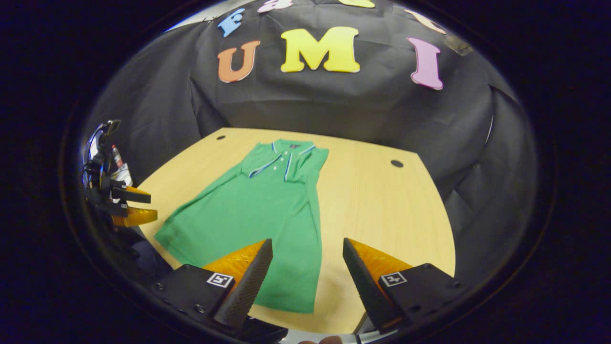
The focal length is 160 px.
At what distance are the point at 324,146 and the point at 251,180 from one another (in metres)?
0.341

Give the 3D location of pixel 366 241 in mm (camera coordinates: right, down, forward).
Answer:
(118, 146, 260)

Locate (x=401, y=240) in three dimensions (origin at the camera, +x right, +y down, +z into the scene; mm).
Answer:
(200, 153, 251)

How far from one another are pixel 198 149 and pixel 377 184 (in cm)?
78.4

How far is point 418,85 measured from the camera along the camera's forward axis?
0.389 m

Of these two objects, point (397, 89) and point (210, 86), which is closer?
point (397, 89)

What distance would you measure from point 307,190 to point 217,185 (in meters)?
0.253

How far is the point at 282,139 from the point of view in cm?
67.0

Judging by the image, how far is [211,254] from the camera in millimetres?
217

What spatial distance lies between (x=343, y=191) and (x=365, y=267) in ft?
0.992

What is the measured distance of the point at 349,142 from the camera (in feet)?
2.146

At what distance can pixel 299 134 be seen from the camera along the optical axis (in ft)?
2.410

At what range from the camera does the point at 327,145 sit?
0.623 metres

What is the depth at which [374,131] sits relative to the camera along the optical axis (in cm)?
61.0

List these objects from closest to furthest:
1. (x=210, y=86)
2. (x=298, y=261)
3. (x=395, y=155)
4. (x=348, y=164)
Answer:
1. (x=298, y=261)
2. (x=348, y=164)
3. (x=395, y=155)
4. (x=210, y=86)

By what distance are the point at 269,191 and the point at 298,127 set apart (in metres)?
0.469

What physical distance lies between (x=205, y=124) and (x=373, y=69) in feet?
3.324

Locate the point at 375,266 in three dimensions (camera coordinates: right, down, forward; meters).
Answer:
(0.051, 0.075, 0.085)

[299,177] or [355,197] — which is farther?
[299,177]

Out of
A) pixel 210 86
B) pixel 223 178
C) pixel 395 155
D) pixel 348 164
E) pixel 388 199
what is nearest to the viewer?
pixel 388 199

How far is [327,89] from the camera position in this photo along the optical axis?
1.816 feet

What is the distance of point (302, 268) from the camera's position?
215 millimetres

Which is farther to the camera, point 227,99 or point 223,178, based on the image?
point 227,99
